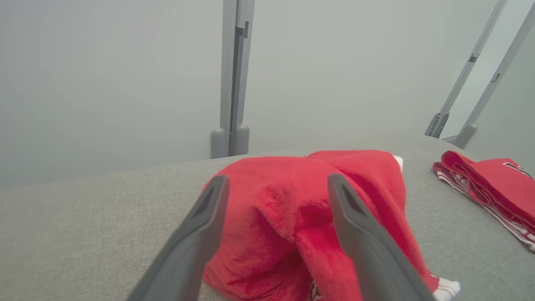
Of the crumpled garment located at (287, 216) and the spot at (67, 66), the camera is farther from the spot at (67, 66).
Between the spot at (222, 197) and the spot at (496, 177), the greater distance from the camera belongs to the spot at (496, 177).
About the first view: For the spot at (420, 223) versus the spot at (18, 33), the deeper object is the spot at (18, 33).
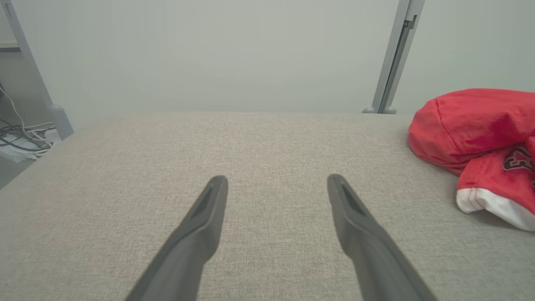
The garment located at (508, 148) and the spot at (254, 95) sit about 0.623 m from each other.
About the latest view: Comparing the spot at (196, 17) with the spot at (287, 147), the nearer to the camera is the spot at (287, 147).
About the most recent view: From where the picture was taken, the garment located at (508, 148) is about 0.230 m away.
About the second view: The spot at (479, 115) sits 0.231 m from the camera.
